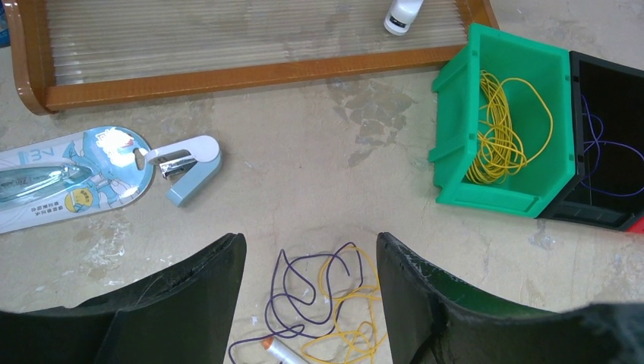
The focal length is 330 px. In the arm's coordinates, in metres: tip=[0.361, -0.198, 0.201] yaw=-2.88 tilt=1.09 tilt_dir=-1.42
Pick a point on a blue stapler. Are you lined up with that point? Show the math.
Blue stapler: pixel (190, 157)
Going straight down, the gripper lands at: (280, 255)
Gap right in the image ~ -0.088 m
Gap up in the image ~ 0.087 m
Image right, in the arm's axes = (cos(yaw), sin(yaw)) = (cos(-2.88), sin(-2.88)) = (-0.966, -0.259)
Image up, in the arm's axes = (-sin(yaw), cos(yaw)) = (0.259, -0.966)
Move = gap right * image right + gap up * image up = -0.088 * (-0.966, -0.259) + 0.087 * (0.259, -0.966) = (0.108, -0.061) m
Target = tip + move = (0.361, -0.198) + (0.108, -0.061) = (0.469, -0.259) m
Length of the move = sqrt(0.108**2 + (-0.061)**2) = 0.124 m
Lined up (within 0.02 m)? 0.124 >= 0.02, so no
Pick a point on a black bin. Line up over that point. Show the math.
Black bin: pixel (614, 81)
Going straight down, the gripper lands at: (280, 255)
Gap right in the image ~ 0.374 m
Gap up in the image ~ 0.199 m
Image right, in the arm's axes = (cos(yaw), sin(yaw)) = (cos(-2.88), sin(-2.88)) = (-0.966, -0.259)
Image up, in the arm's axes = (-sin(yaw), cos(yaw)) = (0.259, -0.966)
Move = gap right * image right + gap up * image up = 0.374 * (-0.966, -0.259) + 0.199 * (0.259, -0.966) = (-0.310, -0.289) m
Target = tip + move = (0.361, -0.198) + (-0.310, -0.289) = (0.051, -0.487) m
Length of the move = sqrt((-0.310)**2 + (-0.289)**2) = 0.424 m
Lined up already (within 0.02 m)? 0.424 >= 0.02, so no
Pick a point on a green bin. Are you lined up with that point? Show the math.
Green bin: pixel (510, 56)
Going straight down, the gripper lands at: (280, 255)
Gap right in the image ~ 0.238 m
Gap up in the image ~ 0.213 m
Image right, in the arm's axes = (cos(yaw), sin(yaw)) = (cos(-2.88), sin(-2.88)) = (-0.966, -0.259)
Image up, in the arm's axes = (-sin(yaw), cos(yaw)) = (0.259, -0.966)
Move = gap right * image right + gap up * image up = 0.238 * (-0.966, -0.259) + 0.213 * (0.259, -0.966) = (-0.175, -0.267) m
Target = tip + move = (0.361, -0.198) + (-0.175, -0.267) = (0.186, -0.465) m
Length of the move = sqrt((-0.175)**2 + (-0.267)**2) = 0.319 m
Lined up (within 0.02 m)? 0.319 >= 0.02, so no
